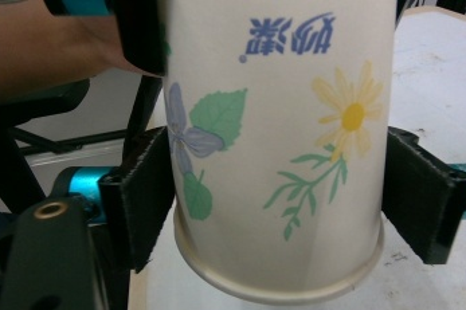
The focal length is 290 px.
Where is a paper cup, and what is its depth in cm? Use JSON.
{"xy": [277, 86], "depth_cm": 6.7}
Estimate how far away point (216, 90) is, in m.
0.070
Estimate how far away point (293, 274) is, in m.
0.085
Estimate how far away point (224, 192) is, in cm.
7.9
